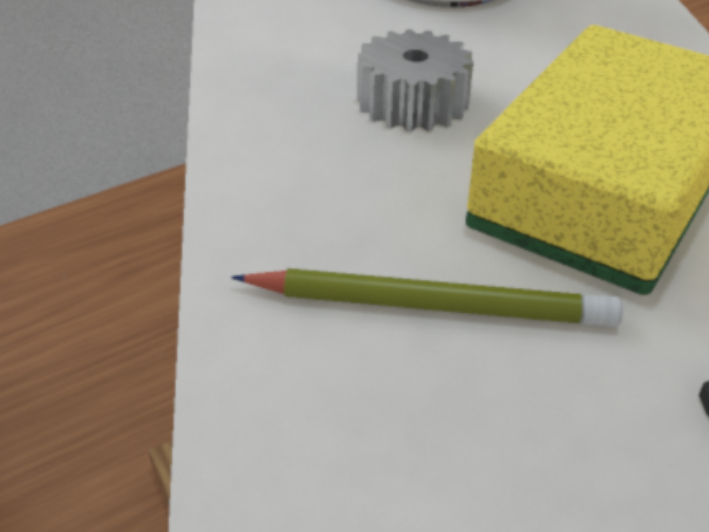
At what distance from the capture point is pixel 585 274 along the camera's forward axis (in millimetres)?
309

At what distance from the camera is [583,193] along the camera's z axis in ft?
0.95

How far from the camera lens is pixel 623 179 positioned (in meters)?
0.28

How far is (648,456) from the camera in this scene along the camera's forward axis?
0.25m

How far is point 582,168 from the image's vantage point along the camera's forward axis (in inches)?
11.41

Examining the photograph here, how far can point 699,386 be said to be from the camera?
27.1 centimetres

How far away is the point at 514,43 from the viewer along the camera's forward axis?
1.431 feet
